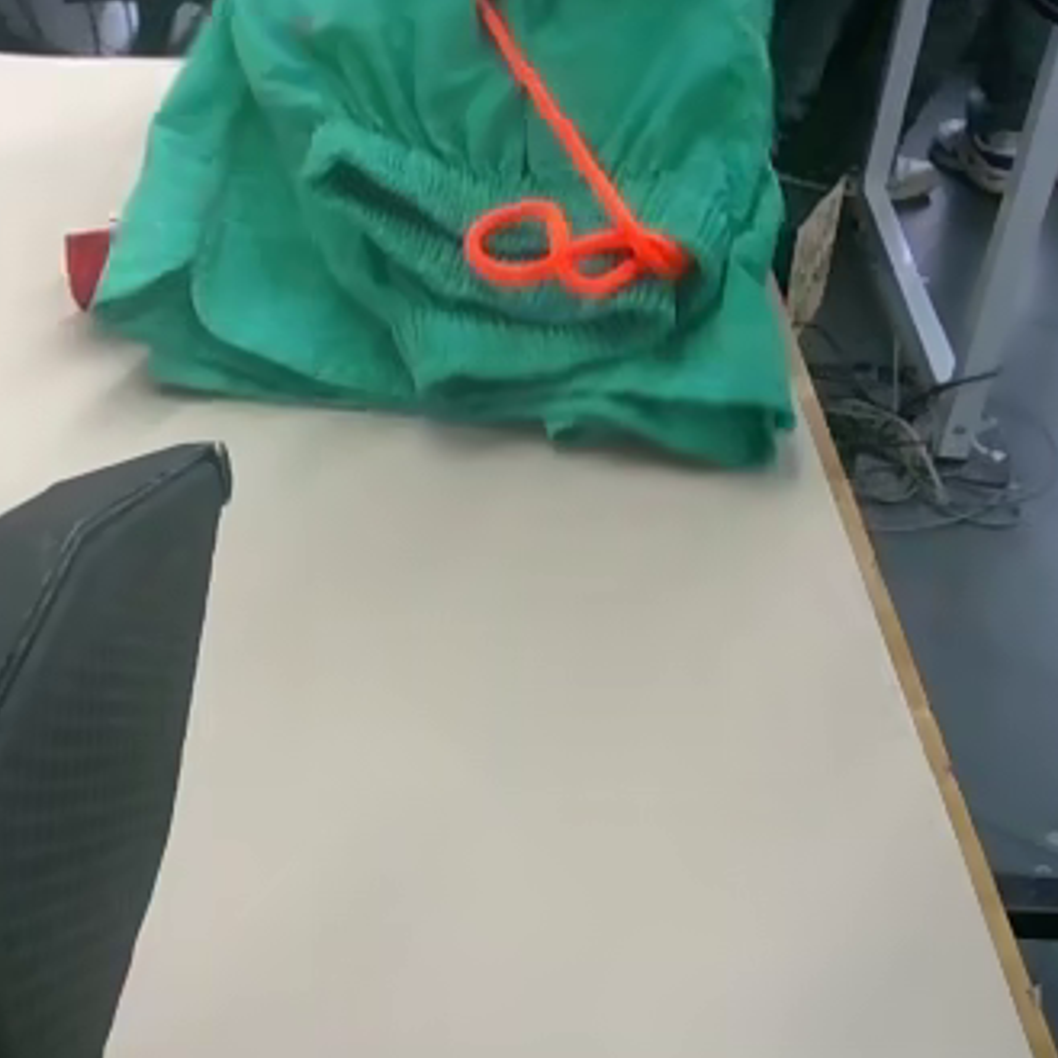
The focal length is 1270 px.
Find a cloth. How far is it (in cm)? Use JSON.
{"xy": [345, 120], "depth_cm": 42.4}
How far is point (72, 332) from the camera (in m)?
0.45
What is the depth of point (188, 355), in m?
0.43
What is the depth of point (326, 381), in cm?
41.1
